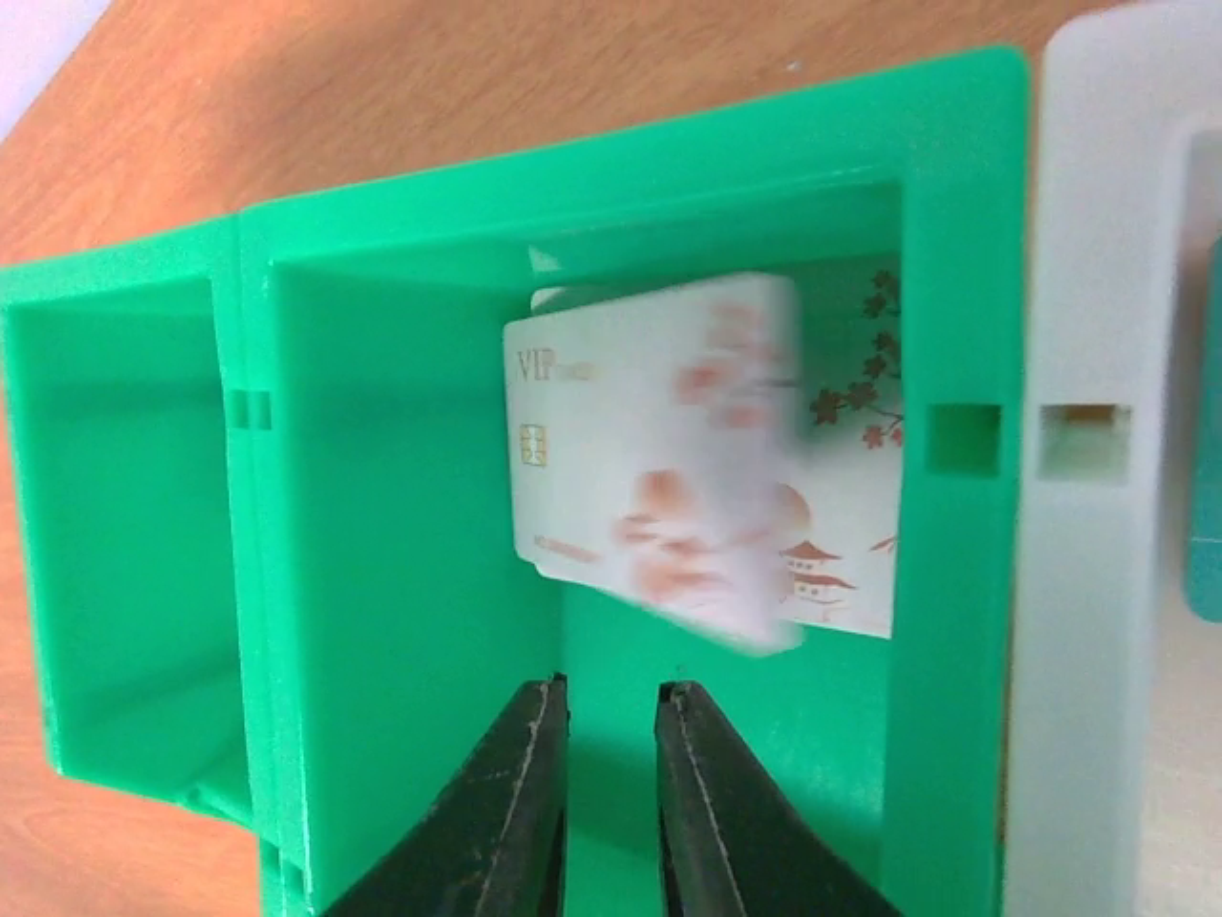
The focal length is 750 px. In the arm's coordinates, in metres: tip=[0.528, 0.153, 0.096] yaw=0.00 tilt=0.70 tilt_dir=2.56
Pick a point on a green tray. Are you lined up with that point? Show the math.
Green tray: pixel (955, 289)
Going straight down, the gripper lands at: (739, 638)
Offset right in the picture ≈ 0.039 m
Offset up in the picture ≈ 0.051 m
Picture right, in the arm's axes = (cos(yaw), sin(yaw)) = (cos(0.00), sin(0.00)) = (1.000, 0.000)
Picture up, in the arm's axes = (-sin(yaw), cos(yaw)) = (0.000, 1.000)
Move = offset right × picture right + offset up × picture up = 0.039 × (1.000, 0.000) + 0.051 × (0.000, 1.000) = (0.039, 0.051) m
Goal = tip + move = (0.528, 0.153) + (0.039, 0.051) = (0.567, 0.204) m
Length of the move = √(0.039² + 0.051²) = 0.064 m
Lined up (within 0.02 m)? 0.064 ≥ 0.02, so no
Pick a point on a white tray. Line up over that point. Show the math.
White tray: pixel (1108, 574)
Going straight down, the gripper lands at: (739, 638)
Offset right in the picture ≈ 0.052 m
Offset up in the picture ≈ 0.026 m
Picture right, in the arm's axes = (cos(yaw), sin(yaw)) = (cos(0.00), sin(0.00)) = (1.000, 0.000)
Picture up, in the arm's axes = (-sin(yaw), cos(yaw)) = (0.000, 1.000)
Move = offset right × picture right + offset up × picture up = 0.052 × (1.000, 0.000) + 0.026 × (0.000, 1.000) = (0.052, 0.026) m
Goal = tip + move = (0.528, 0.153) + (0.052, 0.026) = (0.580, 0.179) m
Length of the move = √(0.052² + 0.026²) = 0.058 m
Lined up to begin with (within 0.02 m)? 0.058 ≥ 0.02, so no
